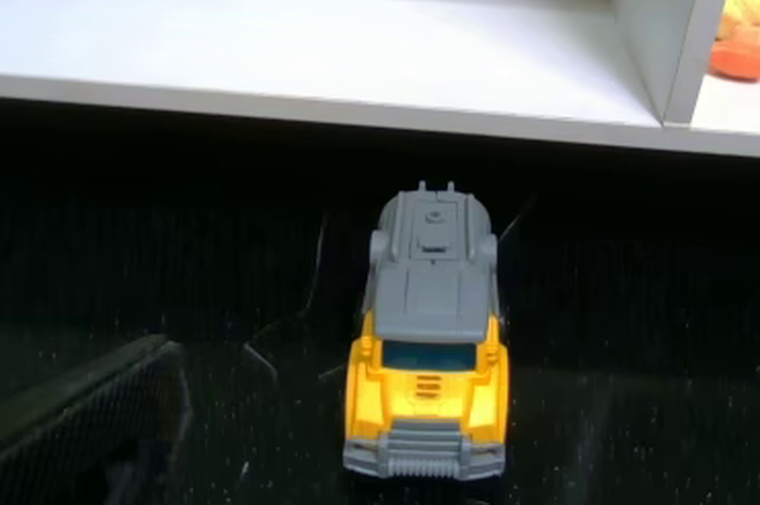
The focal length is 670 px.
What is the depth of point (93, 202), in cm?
37.3
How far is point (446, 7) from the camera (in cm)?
39.9
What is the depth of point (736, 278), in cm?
35.0
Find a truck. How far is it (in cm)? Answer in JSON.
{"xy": [430, 358], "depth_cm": 21.5}
